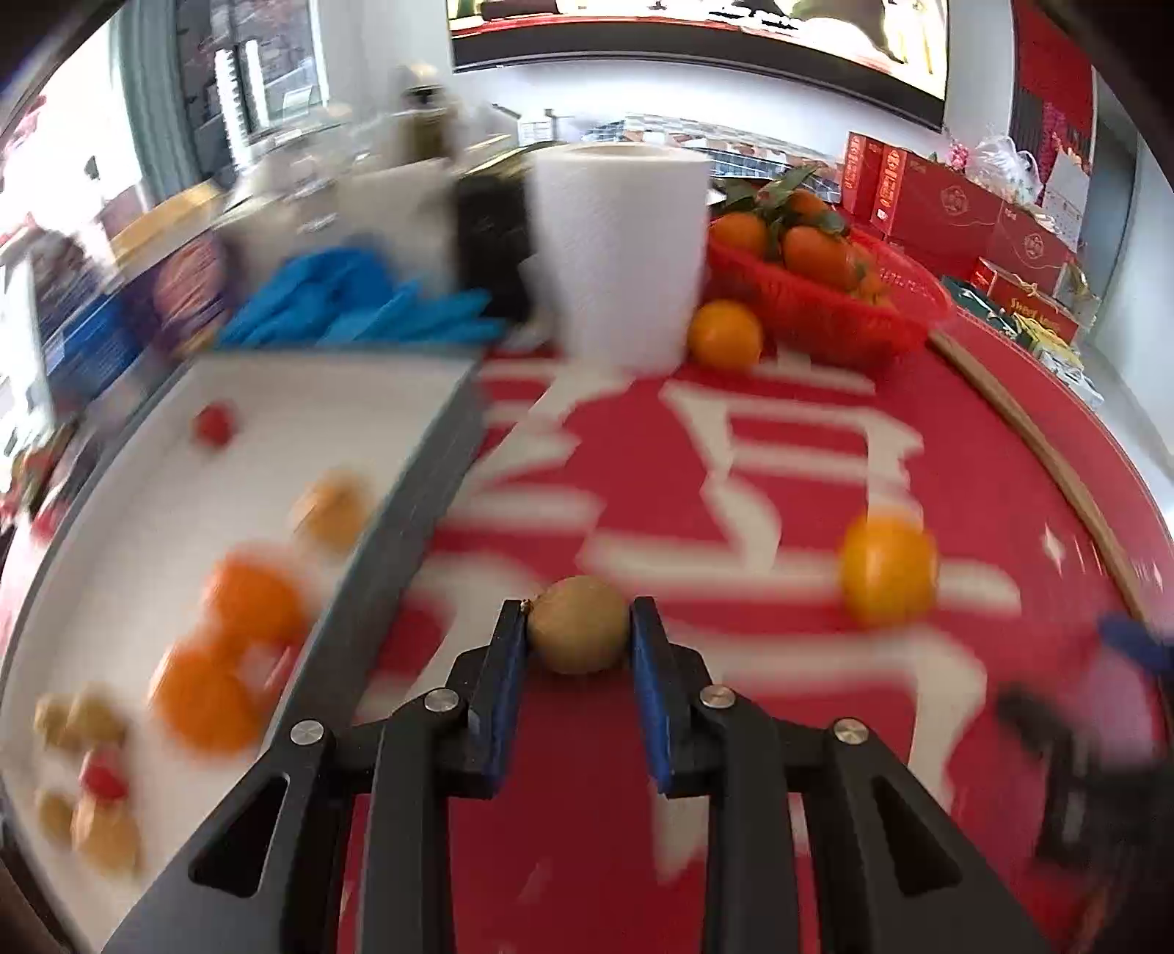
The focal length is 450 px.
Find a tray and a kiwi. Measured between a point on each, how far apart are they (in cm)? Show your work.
Tray: pixel (412, 514), depth ≈ 12.6 cm
Kiwi: pixel (578, 633), depth ≈ 10.0 cm
Gap across the image ≈ 5.5 cm
Depth gap = 12.6 - 10.0 = 2.6 cm
Total distance = sqrt(gap across the image^2 + depth gap^2) = sqrt(5.5^2 + 2.6^2) = 6.1 cm
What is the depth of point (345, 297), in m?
0.196
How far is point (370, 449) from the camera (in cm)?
17.0
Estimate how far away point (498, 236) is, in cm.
18.5
